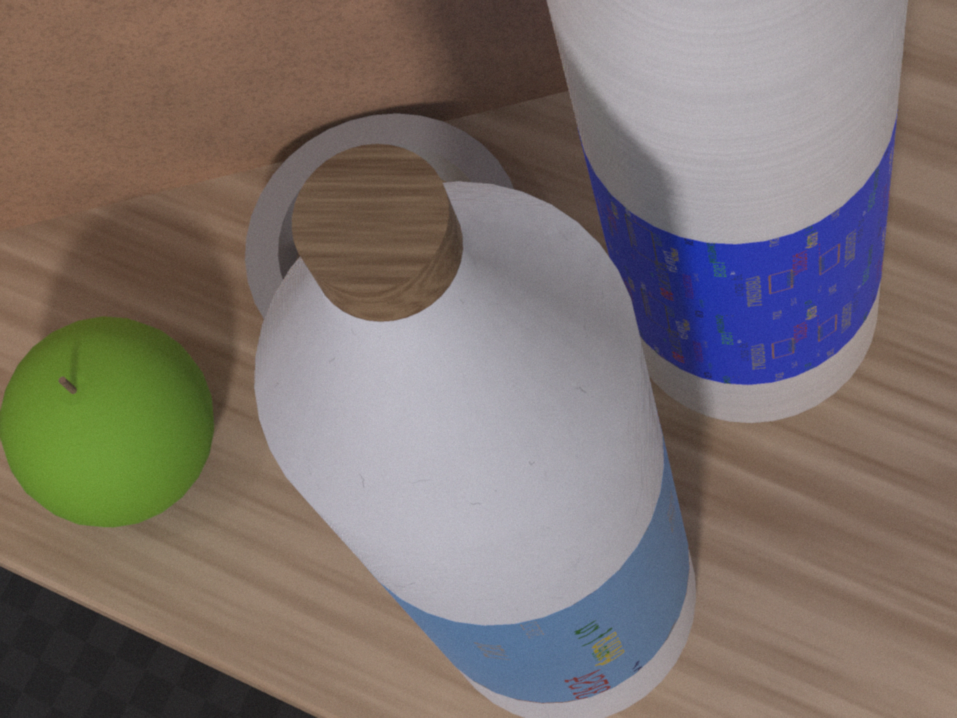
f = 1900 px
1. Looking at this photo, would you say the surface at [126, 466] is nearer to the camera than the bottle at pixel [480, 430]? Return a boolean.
False
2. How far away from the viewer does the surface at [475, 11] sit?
Roughly 645mm.
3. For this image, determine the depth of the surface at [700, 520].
Roughly 644mm.
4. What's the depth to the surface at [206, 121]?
Roughly 679mm.
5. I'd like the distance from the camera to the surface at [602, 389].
Roughly 408mm.
